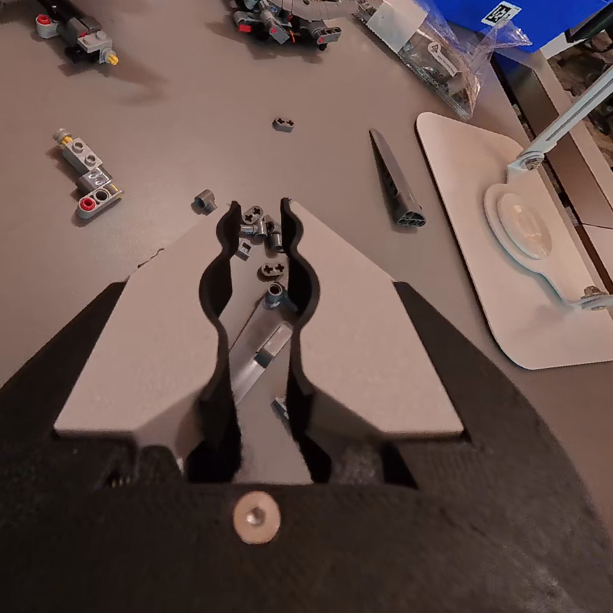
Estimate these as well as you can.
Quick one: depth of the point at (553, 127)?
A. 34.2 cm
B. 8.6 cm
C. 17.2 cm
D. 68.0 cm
A

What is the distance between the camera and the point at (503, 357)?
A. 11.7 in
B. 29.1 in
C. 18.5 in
A

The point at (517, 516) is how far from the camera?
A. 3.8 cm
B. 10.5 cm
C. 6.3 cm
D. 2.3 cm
C

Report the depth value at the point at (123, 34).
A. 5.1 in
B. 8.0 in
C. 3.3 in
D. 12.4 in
B

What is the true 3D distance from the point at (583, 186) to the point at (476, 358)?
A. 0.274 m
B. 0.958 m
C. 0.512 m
C

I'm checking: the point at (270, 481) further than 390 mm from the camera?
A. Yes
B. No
B

